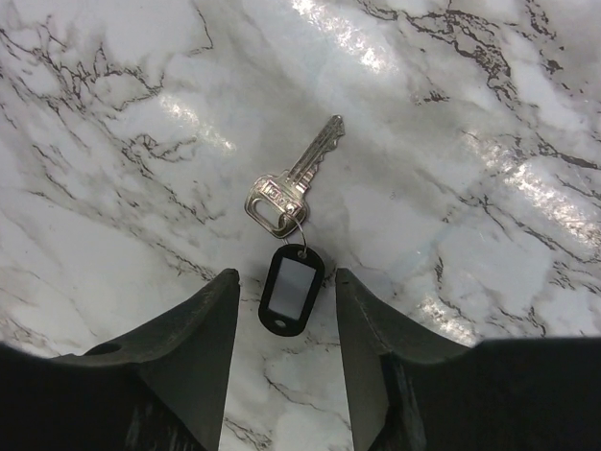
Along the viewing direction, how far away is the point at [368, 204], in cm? From where the picture was taken, the point at [368, 204] is about 15 cm away.
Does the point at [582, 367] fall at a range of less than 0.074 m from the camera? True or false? true
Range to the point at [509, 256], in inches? The point at [509, 256] sits 5 in from the camera.
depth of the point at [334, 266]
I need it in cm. The point at [334, 266] lies at roughly 16 cm from the camera.
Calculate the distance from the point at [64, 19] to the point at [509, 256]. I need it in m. distance from the point at [64, 19] to the point at [509, 256] is roughly 0.20 m
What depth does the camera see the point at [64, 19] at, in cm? The point at [64, 19] appears at a camera distance of 15 cm.
